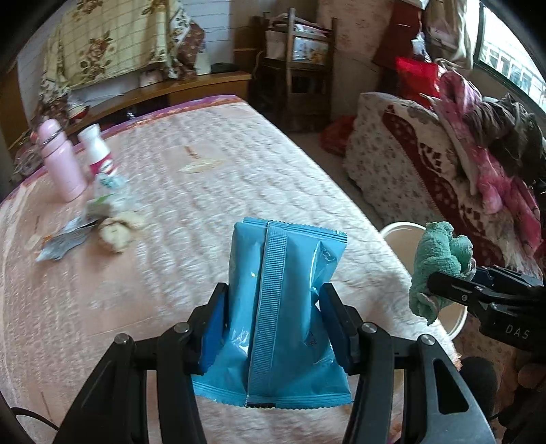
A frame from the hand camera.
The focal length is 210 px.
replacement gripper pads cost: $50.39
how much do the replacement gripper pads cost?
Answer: $50.39
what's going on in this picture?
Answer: black robot grippers are working at a table with a patterned cloth, one holding a shiny blue bag and another holding a fuzzy greenish item over a white bin, with a cluttered room behind.
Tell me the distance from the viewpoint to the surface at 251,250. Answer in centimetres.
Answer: 11.0
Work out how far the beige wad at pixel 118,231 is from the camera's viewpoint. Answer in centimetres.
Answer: 18.8
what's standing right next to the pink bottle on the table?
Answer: a white and red bottle
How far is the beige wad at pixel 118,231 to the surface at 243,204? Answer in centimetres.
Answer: 16.0
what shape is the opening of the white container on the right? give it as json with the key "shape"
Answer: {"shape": "round"}
